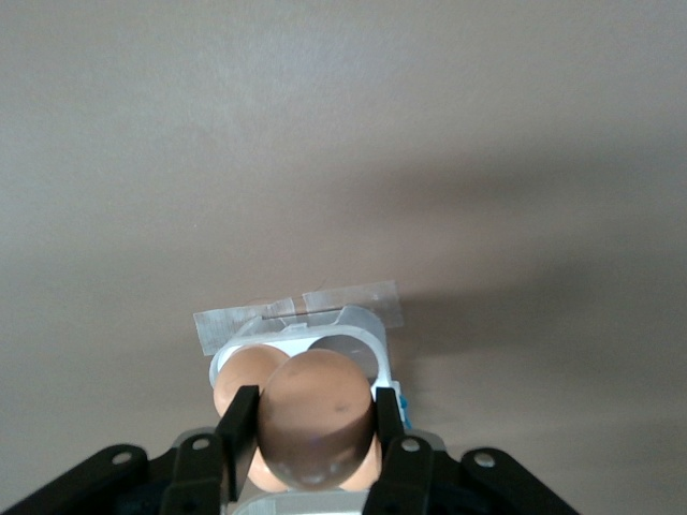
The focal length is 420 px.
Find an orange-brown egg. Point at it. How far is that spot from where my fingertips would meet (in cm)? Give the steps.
Where the fingertips would meet: at (318, 410), depth ~ 16.4 cm
Orange-brown egg: at (316, 418), depth ~ 13.9 cm
Ahead = object depth - fingertip depth = 13.9 - 16.4 = -2.5 cm
Right of the fingertips ~ 0.1 cm
Down from the fingertips ~ -0.6 cm
Distance = sqrt(ahead**2 + right**2 + down**2) = sqrt((-2.5)**2 + 0.1**2 + (-0.6)**2) = 2.6 cm
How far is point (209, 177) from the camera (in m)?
0.239
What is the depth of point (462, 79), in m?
0.210
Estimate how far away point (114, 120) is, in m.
0.236
